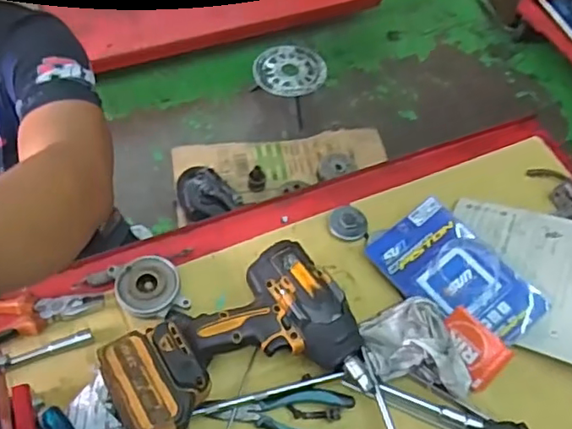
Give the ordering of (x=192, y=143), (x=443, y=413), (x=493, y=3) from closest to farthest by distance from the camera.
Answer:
1. (x=443, y=413)
2. (x=192, y=143)
3. (x=493, y=3)

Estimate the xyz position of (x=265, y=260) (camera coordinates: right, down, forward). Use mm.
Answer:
(-24, 55, 697)

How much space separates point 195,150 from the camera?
171.9 cm

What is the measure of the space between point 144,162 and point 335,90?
70.2 cm

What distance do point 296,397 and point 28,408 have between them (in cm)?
28.8

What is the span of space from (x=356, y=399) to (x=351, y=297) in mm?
140

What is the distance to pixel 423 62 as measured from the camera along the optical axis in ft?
6.682

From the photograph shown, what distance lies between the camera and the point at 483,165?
912 mm

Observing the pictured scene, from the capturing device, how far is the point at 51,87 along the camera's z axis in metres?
0.661

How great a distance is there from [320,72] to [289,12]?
0.943 feet

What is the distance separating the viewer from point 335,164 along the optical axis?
5.638ft

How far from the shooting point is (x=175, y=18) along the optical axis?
6.103 ft

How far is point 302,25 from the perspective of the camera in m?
2.029

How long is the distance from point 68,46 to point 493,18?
191.3 centimetres

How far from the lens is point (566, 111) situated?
6.318ft

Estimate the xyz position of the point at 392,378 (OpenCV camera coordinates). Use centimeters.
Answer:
(12.3, 19.0, 67.9)

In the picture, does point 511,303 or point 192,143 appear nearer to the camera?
point 511,303

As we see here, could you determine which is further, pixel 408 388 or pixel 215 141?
pixel 215 141

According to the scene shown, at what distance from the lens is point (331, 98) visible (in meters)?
1.962

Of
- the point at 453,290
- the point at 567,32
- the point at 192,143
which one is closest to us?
the point at 453,290

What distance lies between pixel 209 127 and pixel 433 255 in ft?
3.939

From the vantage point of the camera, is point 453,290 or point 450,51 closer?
point 453,290

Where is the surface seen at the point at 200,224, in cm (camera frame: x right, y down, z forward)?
(-12.1, 1.4, 83.0)
